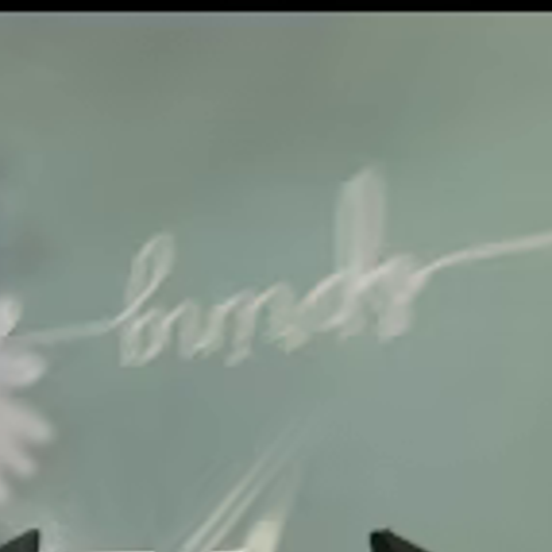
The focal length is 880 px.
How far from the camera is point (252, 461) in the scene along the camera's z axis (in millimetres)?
277

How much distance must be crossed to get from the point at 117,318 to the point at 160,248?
0.094 feet

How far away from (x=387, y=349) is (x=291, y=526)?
70 millimetres

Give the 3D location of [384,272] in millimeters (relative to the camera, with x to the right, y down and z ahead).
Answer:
(30, -1, 250)

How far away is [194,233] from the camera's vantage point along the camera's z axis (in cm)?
26.7

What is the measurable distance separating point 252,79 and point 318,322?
70mm

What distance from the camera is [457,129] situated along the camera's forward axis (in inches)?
9.40

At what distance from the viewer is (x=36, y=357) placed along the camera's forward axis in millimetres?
298

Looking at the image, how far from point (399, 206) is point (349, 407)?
6.0cm

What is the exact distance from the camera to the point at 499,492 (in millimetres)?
254

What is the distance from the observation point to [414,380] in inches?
9.95

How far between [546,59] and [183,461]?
15.8cm

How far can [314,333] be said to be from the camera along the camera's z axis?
0.854 ft

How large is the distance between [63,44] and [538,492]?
0.622 ft

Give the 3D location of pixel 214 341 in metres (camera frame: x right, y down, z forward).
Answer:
(-0.019, 0.020, 0.272)

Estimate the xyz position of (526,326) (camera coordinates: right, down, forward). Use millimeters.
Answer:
(66, 14, 240)

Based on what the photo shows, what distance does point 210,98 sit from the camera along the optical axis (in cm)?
25.9

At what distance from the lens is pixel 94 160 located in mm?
274
